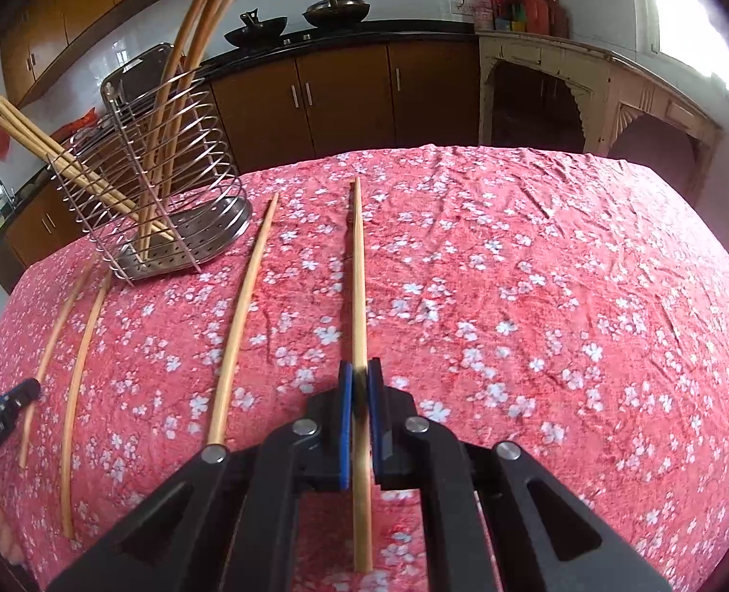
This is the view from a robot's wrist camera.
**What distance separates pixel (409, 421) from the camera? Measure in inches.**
about 3.2 inches

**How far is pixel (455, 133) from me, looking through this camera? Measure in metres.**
about 1.208 metres

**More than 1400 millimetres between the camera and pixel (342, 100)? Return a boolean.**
false

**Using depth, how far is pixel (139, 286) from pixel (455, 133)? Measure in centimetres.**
about 141.6 centimetres

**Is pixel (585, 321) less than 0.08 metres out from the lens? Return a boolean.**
false

